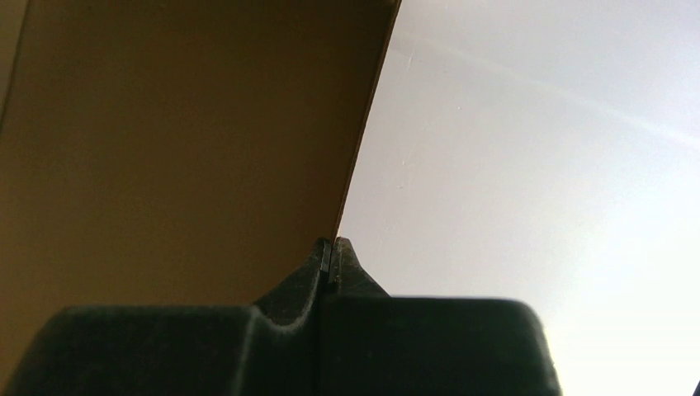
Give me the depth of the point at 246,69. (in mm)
179 millimetres.
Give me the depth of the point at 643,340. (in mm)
645 millimetres.
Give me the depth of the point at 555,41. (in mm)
572 millimetres.
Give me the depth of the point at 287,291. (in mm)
86 millimetres.
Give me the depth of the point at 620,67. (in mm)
572 millimetres.
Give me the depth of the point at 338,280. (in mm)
95 millimetres.
